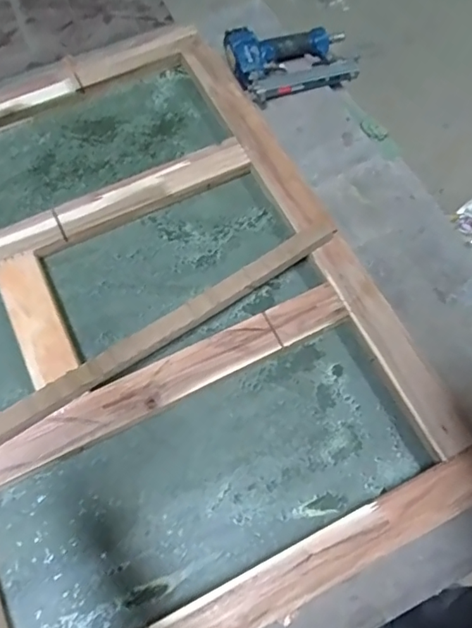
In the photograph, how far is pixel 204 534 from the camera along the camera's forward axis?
0.55 m

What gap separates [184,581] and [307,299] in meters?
0.35

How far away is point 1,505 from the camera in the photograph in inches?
22.34

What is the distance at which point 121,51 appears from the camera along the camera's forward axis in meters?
0.84

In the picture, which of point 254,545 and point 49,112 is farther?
point 49,112

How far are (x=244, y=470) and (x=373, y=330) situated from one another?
0.745 feet

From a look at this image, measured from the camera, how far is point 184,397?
0.60 metres

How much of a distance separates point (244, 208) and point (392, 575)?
1.629ft

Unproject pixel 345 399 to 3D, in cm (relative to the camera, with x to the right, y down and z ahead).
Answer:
(13.1, 10.3, 60.5)

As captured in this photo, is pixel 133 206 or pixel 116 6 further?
pixel 116 6

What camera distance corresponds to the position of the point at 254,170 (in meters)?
0.73

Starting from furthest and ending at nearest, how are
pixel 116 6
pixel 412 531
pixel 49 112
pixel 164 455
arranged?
pixel 116 6 > pixel 49 112 > pixel 164 455 > pixel 412 531

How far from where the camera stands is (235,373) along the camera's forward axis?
614 millimetres

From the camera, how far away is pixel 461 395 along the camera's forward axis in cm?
62.4

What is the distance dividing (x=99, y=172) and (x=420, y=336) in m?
0.51

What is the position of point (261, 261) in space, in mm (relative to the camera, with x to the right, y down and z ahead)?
(32, -66, 628)

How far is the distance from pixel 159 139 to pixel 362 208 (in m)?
0.32

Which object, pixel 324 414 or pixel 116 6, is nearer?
pixel 324 414

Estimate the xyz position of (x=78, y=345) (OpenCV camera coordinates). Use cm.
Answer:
(-19.8, 4.0, 63.4)

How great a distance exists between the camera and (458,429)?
567mm

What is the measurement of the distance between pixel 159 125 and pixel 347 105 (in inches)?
12.18

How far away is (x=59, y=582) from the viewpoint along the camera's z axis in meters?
0.54

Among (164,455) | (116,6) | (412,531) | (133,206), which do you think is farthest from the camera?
(116,6)
